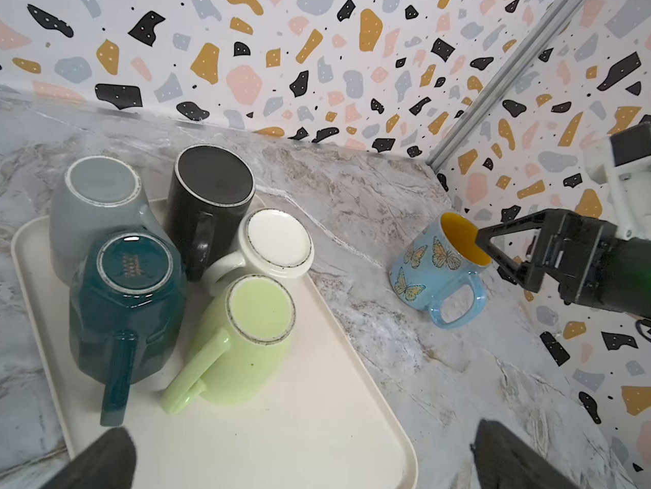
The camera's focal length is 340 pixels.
Prompt: Should a person facing the camera turn right to look at the butterfly mug at 444,261?
Options: yes | no
Response: no

Prompt: If this photo were printed and then turned round through a half circle, which side would the black mug at 212,184 be on, right or left?
Options: right | left
Response: right

Prompt: Which way should the gripper drift, right or left, to steer clear of the butterfly mug at 444,261?
Options: left | right
Response: left

Prompt: If the black mug at 212,184 and the dark teal mug at 130,282 swapped places, would the black mug at 212,184 look bigger to the camera afterward?
Options: yes | no
Response: yes

Prompt: With col = int(2 * x / width), which index would the dark teal mug at 130,282 get, column 1 or column 0?
Options: column 1 | column 0
Response: column 0

Prompt: Swinging the camera right or left: which one points it more away from the black mug at 212,184?
Options: left | right
Response: right

